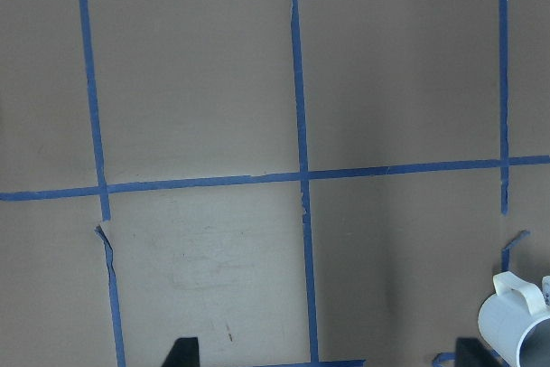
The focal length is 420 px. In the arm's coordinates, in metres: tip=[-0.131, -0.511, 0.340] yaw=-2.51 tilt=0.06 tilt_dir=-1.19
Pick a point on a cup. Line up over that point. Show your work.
Cup: pixel (522, 317)
Spot straight below the gripper: (300, 229)
Offset right in the picture ≈ 0.231 m
Offset up in the picture ≈ -0.091 m
Picture right, in the arm's axes = (cos(yaw), sin(yaw)) = (cos(-2.51), sin(-2.51)) = (-0.807, -0.590)
Picture up, in the arm's axes = (-sin(yaw), cos(yaw)) = (0.590, -0.807)
Move = offset right × picture right + offset up × picture up = 0.231 × (-0.807, -0.590) + (-0.091) × (0.590, -0.807) = (-0.240, -0.063) m
New position = tip + move = (-0.131, -0.511) + (-0.240, -0.063) = (-0.371, -0.574) m
Length of the move = √((-0.240)² + (-0.063)²) = 0.248 m
Lined up already (within 0.02 m)? 0.248 ≥ 0.02, so no
